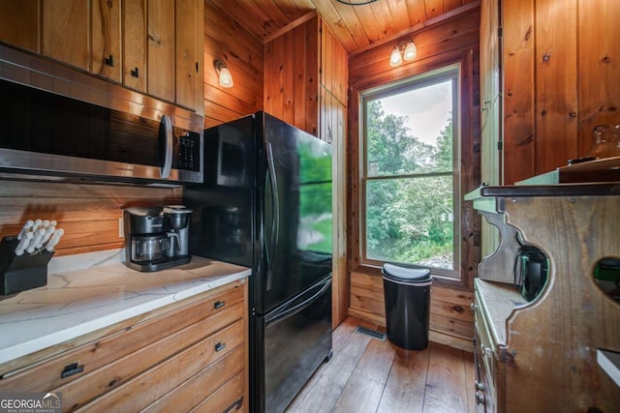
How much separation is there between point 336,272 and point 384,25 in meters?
2.46

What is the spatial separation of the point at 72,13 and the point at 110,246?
1.13 metres

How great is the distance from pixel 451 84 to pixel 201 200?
2.43m

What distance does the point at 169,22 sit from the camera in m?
1.22

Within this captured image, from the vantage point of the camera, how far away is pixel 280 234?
132cm

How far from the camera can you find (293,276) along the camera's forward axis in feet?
4.62

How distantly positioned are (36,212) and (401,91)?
9.50 ft

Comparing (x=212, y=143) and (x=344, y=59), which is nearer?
(x=212, y=143)

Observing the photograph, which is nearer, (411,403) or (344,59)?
(411,403)

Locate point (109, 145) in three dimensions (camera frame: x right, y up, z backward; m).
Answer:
(-0.92, 0.28, -1.02)

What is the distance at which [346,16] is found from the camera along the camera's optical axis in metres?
2.00

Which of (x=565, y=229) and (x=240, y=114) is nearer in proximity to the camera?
(x=565, y=229)

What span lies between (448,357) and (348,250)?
49.3 inches

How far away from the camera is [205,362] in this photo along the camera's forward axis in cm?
101

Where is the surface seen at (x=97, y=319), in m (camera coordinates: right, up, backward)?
(-0.67, -0.36, -0.69)

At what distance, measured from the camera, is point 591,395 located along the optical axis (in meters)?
0.54

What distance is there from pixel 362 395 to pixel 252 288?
1.09 metres

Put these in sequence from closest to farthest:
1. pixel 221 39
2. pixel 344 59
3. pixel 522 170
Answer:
pixel 522 170 → pixel 221 39 → pixel 344 59

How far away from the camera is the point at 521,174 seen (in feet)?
3.56

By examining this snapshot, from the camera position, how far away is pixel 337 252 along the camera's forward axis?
2.30 metres

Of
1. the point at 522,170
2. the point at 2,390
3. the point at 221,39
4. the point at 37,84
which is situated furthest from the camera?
the point at 221,39

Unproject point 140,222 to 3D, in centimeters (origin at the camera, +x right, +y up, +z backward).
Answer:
(-91, -9, -118)

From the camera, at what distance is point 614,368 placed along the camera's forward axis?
1.54 ft
